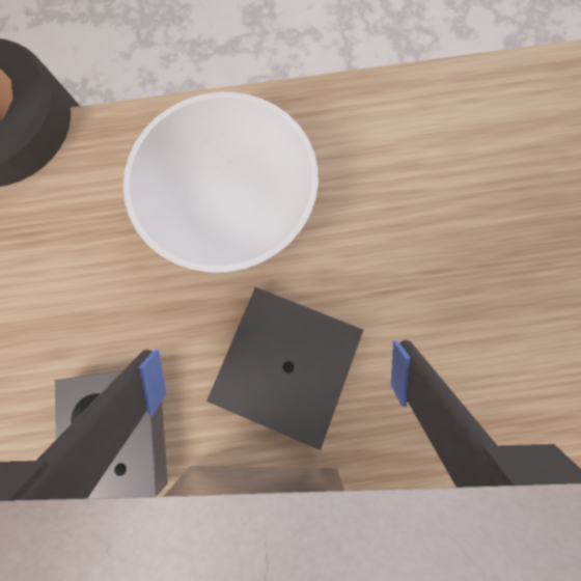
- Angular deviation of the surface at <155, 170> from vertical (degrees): 35
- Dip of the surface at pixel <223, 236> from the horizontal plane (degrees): 0
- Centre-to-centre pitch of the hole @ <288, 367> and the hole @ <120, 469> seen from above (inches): 4
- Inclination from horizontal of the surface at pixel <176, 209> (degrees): 26
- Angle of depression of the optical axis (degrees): 80
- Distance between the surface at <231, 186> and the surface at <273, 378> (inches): 4
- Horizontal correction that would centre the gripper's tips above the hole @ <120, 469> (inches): 4
